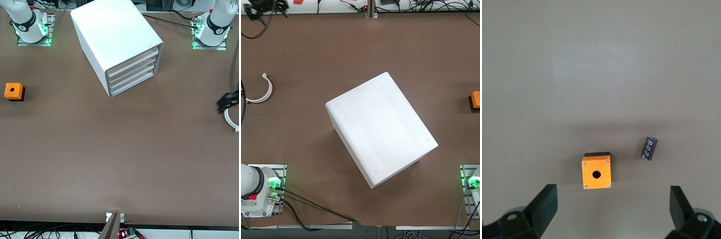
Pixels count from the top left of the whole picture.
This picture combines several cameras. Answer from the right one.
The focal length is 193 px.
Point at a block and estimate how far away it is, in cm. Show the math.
Position in the image: (649, 149)
Edges: (645, 159), (652, 137)
Size in the image = √((652 - 645)² + (159 - 137)²) = 23 px
Physical size ≈ 6.4 cm
Depth = focal length × physical size / size in the image = 193 × 6.4 / 23 = 53.7 cm
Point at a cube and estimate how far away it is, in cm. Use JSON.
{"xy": [596, 173], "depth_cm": 51.1}
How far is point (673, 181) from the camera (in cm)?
58.4
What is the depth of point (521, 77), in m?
0.496
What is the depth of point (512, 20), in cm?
47.2
